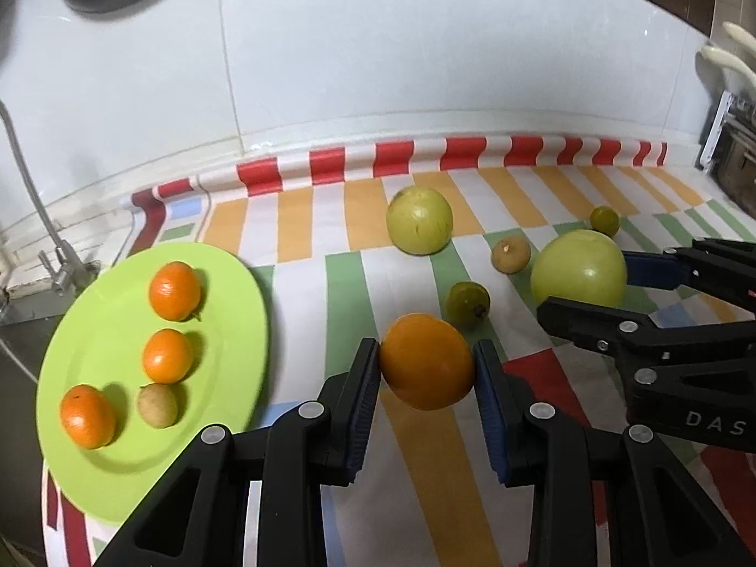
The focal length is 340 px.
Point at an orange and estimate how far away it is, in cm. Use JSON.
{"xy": [428, 365], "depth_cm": 10.7}
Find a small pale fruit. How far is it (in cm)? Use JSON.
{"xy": [510, 255], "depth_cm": 22.9}
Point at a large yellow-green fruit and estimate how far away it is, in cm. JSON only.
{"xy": [582, 264], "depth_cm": 14.3}
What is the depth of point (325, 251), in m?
0.251
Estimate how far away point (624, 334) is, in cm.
10.3
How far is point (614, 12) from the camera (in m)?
0.271
